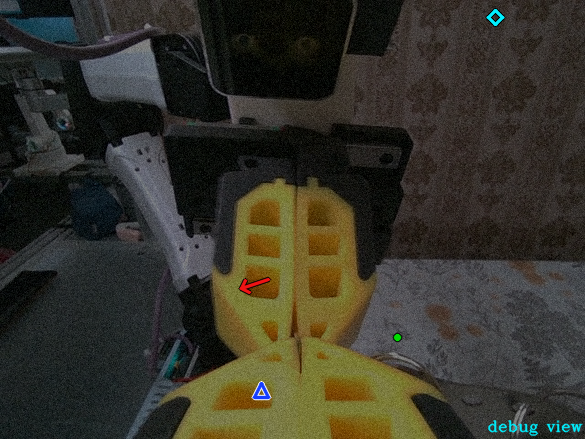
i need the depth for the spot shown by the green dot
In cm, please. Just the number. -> 52.2
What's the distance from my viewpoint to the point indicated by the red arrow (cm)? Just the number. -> 10.6
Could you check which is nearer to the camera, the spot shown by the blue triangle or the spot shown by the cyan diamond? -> spot shown by the blue triangle
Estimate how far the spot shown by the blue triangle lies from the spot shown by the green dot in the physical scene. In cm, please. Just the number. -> 49.7
